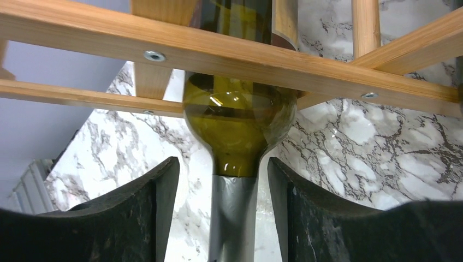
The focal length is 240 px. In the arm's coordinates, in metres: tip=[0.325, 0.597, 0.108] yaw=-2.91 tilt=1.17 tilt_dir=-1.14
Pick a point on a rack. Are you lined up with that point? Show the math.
Rack: at (63, 24)
Going straight down, the gripper lands at: (224, 162)
Error right in the image ~ -0.006 m
Error up in the image ~ 0.032 m
Image right, in the arm's axes = (cos(yaw), sin(yaw)) = (cos(-2.91), sin(-2.91)) = (-0.973, -0.230)
Image up, in the arm's axes = (-sin(yaw), cos(yaw)) = (0.230, -0.973)
Move = error right * image right + error up * image up = -0.006 * (-0.973, -0.230) + 0.032 * (0.230, -0.973) = (0.013, -0.030) m
Target = tip + move = (0.325, 0.597) + (0.013, -0.030) = (0.338, 0.567) m
Distance to move = sqrt(0.013**2 + (-0.030)**2) = 0.033 m
Lined up (within 0.02 m)? 0.033 >= 0.02, so no
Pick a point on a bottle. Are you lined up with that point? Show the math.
Bottle: at (240, 111)
Going straight down, the gripper lands at: (224, 162)
Error right in the image ~ 0.019 m
Error up in the image ~ 0.024 m
Image right, in the arm's axes = (cos(yaw), sin(yaw)) = (cos(-2.91), sin(-2.91)) = (-0.973, -0.230)
Image up, in the arm's axes = (-sin(yaw), cos(yaw)) = (0.230, -0.973)
Move = error right * image right + error up * image up = 0.019 * (-0.973, -0.230) + 0.024 * (0.230, -0.973) = (-0.013, -0.028) m
Target = tip + move = (0.325, 0.597) + (-0.013, -0.028) = (0.312, 0.569) m
Distance to move = sqrt((-0.013)**2 + (-0.028)**2) = 0.031 m
Lined up (within 0.02 m)? 0.031 >= 0.02, so no
